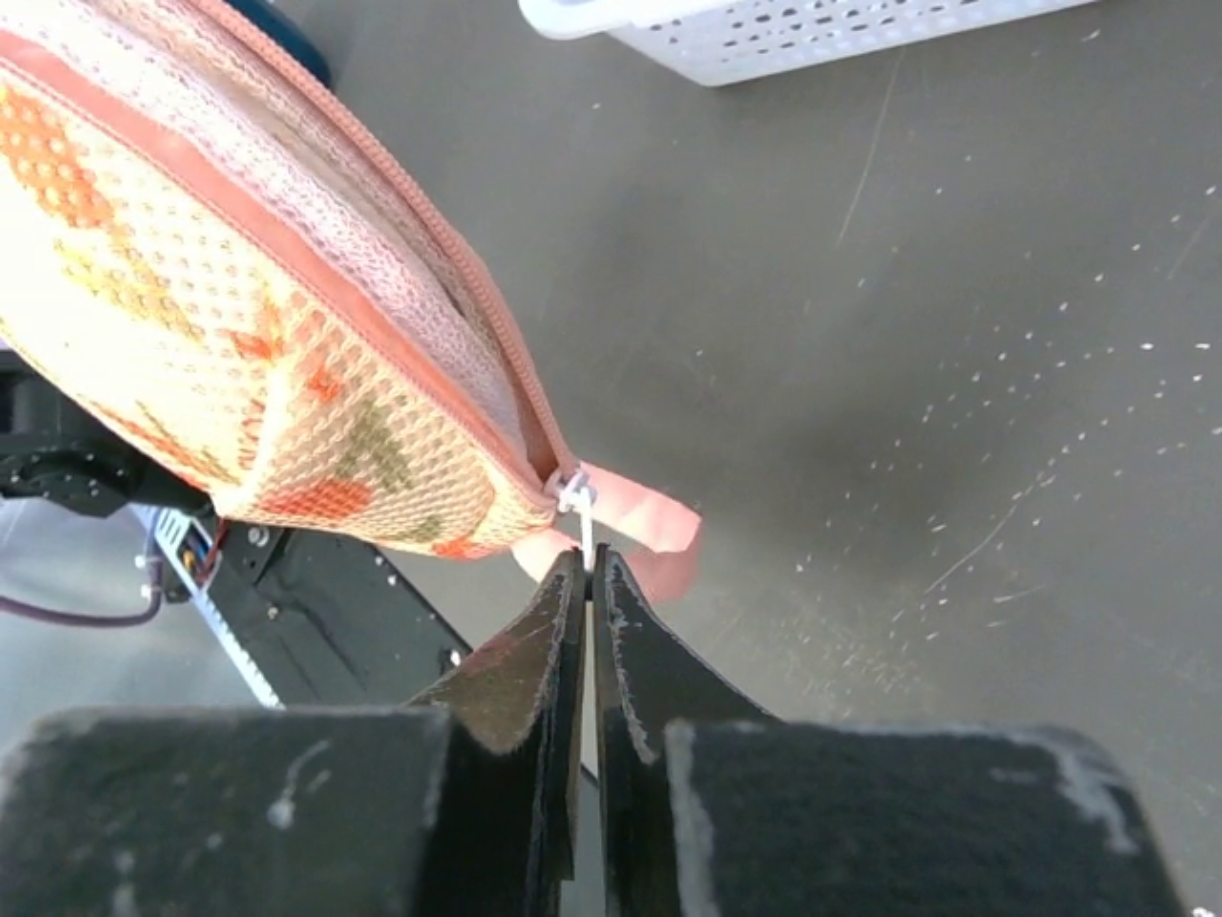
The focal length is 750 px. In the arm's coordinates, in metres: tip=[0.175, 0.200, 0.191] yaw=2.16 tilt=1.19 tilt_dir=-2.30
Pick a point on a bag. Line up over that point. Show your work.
Bag: at (235, 277)
Spot straight below the gripper: (832, 611)
Gap right in the picture ≈ -0.033 m
Gap up in the picture ≈ 0.044 m
Picture right, in the arm's axes = (cos(yaw), sin(yaw)) = (cos(2.16), sin(2.16)) = (-0.556, 0.831)
Picture up, in the arm's axes = (-sin(yaw), cos(yaw)) = (-0.831, -0.556)
Move = gap right * picture right + gap up * picture up = -0.033 * (-0.556, 0.831) + 0.044 * (-0.831, -0.556) = (-0.018, -0.052) m
Target = tip + move = (0.175, 0.200) + (-0.018, -0.052) = (0.157, 0.148) m
Distance to move = sqrt((-0.018)^2 + (-0.052)^2) = 0.055 m
Already lined up (within 0.02 m)? 0.055 >= 0.02, so no
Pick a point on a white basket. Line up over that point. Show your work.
White basket: at (715, 42)
Spot straight below the gripper: (832, 611)
Gap right in the picture ≈ -0.019 m
Gap up in the picture ≈ 0.238 m
Picture right, in the arm's axes = (cos(yaw), sin(yaw)) = (cos(2.16), sin(2.16)) = (-0.556, 0.831)
Picture up, in the arm's axes = (-sin(yaw), cos(yaw)) = (-0.831, -0.556)
Move = gap right * picture right + gap up * picture up = -0.019 * (-0.556, 0.831) + 0.238 * (-0.831, -0.556) = (-0.187, -0.148) m
Target = tip + move = (0.175, 0.200) + (-0.187, -0.148) = (-0.012, 0.052) m
Distance to move = sqrt((-0.187)^2 + (-0.148)^2) = 0.238 m
Already lined up (within 0.02 m)? 0.238 >= 0.02, so no
